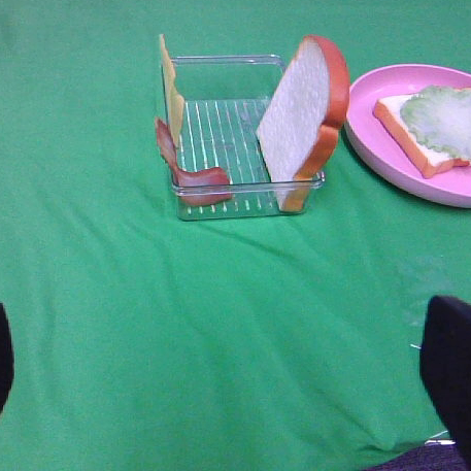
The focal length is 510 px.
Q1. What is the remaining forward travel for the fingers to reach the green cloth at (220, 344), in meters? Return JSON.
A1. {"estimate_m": 0.221}

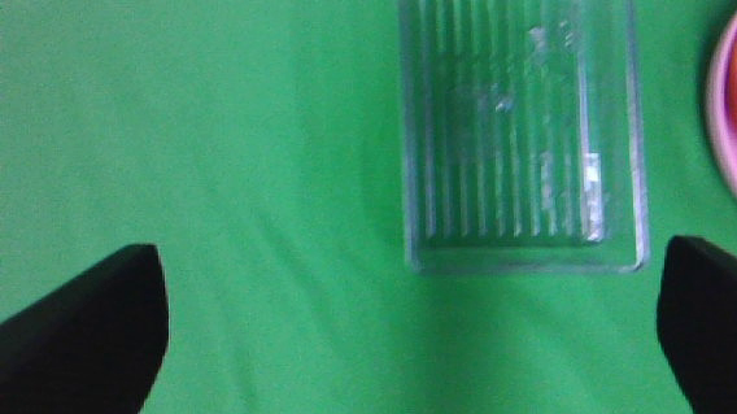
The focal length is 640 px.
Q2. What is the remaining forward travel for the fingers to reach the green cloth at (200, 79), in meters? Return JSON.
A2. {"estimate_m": 0.277}

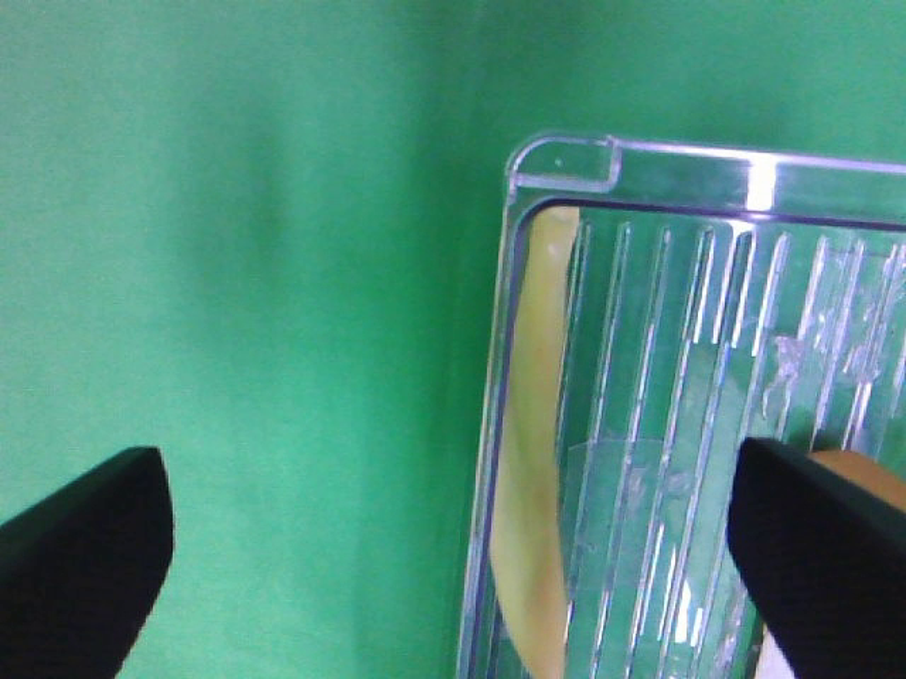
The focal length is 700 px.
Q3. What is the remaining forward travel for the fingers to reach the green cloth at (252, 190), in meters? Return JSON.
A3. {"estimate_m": 0.080}

